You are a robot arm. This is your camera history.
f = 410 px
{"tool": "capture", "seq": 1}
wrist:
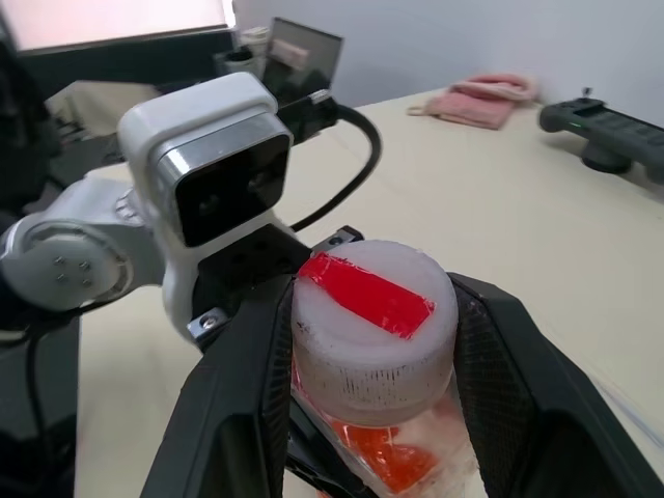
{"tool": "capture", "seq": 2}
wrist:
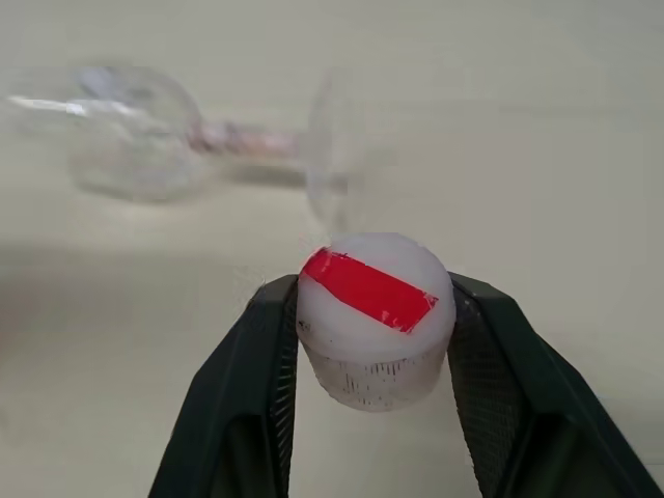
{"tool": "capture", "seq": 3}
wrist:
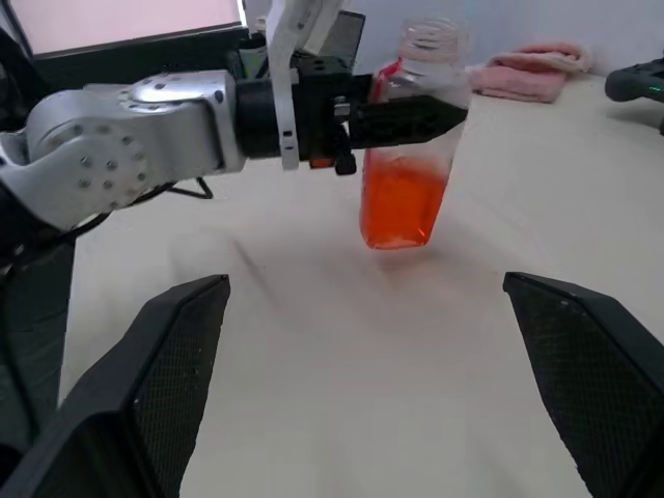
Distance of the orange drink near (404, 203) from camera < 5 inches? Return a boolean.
False
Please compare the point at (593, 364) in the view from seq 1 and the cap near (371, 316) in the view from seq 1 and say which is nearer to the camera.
cap near (371, 316) in the view from seq 1
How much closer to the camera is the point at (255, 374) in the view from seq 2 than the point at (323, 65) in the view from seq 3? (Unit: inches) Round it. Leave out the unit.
7
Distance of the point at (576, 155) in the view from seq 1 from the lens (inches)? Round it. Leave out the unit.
24
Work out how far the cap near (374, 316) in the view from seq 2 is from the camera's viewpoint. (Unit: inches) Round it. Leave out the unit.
3
